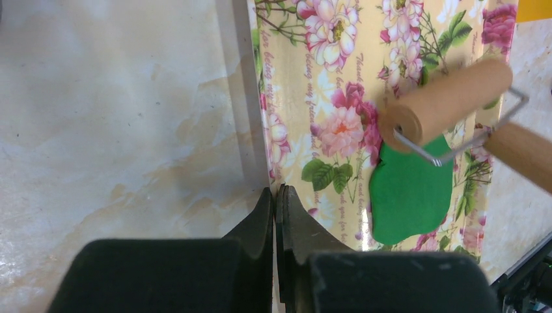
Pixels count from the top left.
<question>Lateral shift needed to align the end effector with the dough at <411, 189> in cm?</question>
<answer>right: 9.5 centimetres</answer>
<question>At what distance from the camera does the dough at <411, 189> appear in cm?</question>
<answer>20.4 centimetres</answer>
